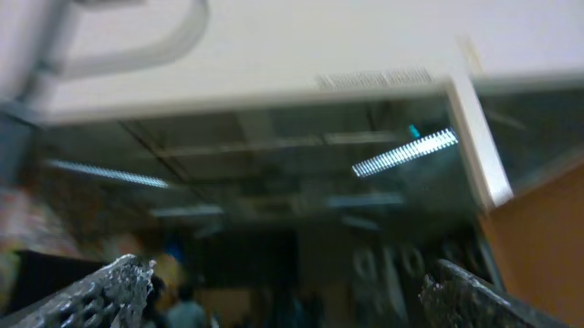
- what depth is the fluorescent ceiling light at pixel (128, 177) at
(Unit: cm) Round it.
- About 315 cm
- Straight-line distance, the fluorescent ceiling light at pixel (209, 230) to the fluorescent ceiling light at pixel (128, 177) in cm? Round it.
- About 114 cm
